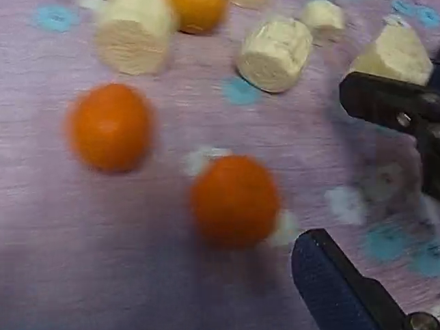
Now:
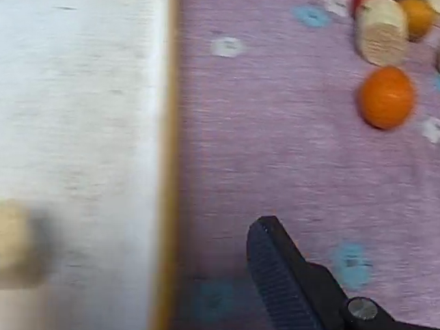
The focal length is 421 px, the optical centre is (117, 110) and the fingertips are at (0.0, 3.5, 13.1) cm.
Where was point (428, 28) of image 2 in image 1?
[224, 15]
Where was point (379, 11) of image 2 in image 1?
[120, 5]
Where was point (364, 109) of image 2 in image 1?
[78, 143]
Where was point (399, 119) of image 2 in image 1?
[125, 154]
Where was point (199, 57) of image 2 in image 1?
out of view
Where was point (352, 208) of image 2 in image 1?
[28, 284]
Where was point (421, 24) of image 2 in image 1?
[207, 12]
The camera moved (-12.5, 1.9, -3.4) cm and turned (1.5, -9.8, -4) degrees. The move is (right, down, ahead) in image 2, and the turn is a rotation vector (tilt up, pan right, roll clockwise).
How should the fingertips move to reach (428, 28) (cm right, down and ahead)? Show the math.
In image 1: (224, 15)
Lens distortion: too large to triangulate
Depth ≈ 22.4 cm
Right of the camera ≈ 21.1 cm
Down from the camera ≈ -5.5 cm
From the fingertips = (right, down, depth) − fingertips = (21.1, -5.5, 22.4) − (0.0, 3.5, 13.1) = (21.1, -9.0, 9.3) cm
Between the fingers? no
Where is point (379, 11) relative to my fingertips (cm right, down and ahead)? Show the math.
In image 1: (120, 5)
Lens distortion: too large to triangulate
Depth ≈ 21.7 cm
Right of the camera ≈ 16.1 cm
Down from the camera ≈ -6.0 cm
From the fingertips = (right, down, depth) − fingertips = (16.1, -6.0, 21.7) − (0.0, 3.5, 13.1) = (16.1, -9.5, 8.6) cm
Between the fingers? no
